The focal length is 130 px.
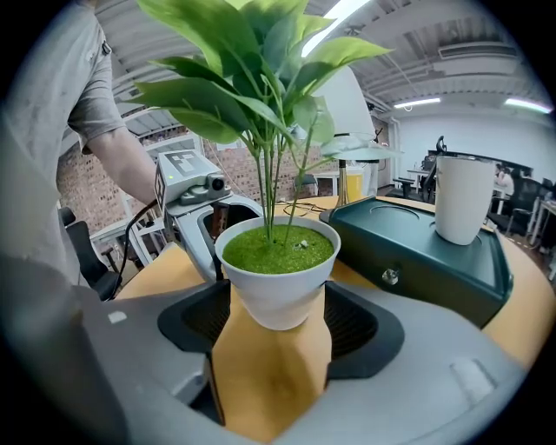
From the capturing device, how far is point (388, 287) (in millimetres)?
126

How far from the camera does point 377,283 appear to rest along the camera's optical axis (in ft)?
0.475

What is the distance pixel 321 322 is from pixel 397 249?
119 mm

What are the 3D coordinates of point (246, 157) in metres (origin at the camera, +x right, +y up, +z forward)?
(-0.470, 0.986, 2.003)

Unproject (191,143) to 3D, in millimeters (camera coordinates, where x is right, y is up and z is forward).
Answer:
(-1026, 918, 1335)

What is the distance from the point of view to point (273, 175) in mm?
2267

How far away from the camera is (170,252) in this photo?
0.326 metres

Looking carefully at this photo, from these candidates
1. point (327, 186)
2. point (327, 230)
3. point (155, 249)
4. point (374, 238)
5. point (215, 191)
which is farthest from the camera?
point (327, 186)

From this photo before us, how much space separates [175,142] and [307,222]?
65.93 inches

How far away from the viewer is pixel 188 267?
257 mm

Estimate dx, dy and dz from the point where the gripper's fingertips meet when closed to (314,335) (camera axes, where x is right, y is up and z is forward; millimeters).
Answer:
(49, -73, 7)

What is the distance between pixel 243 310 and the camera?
15.5 cm

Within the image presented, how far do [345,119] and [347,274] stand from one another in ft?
0.925

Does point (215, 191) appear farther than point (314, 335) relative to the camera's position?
Yes

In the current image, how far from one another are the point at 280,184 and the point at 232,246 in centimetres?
234.1

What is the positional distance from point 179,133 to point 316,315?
2431 millimetres

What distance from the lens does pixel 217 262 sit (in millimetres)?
117

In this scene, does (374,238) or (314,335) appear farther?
(374,238)

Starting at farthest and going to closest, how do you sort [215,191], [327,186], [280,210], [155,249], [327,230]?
[327,186]
[155,249]
[280,210]
[215,191]
[327,230]

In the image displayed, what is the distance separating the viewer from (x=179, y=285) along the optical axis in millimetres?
204

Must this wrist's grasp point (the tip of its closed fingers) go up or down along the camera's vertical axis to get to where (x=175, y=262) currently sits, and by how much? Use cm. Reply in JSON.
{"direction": "down", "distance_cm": 5.8}

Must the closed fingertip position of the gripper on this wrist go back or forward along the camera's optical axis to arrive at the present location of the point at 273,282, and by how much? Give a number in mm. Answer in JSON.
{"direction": "back", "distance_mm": 40}

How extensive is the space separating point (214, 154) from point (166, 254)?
1934 mm

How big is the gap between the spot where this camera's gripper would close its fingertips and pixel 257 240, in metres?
0.036

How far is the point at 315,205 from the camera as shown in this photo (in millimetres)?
531

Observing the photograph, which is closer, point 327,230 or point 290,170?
point 327,230

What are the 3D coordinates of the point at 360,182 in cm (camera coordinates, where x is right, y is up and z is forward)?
(30.8, 13.3, 42.3)
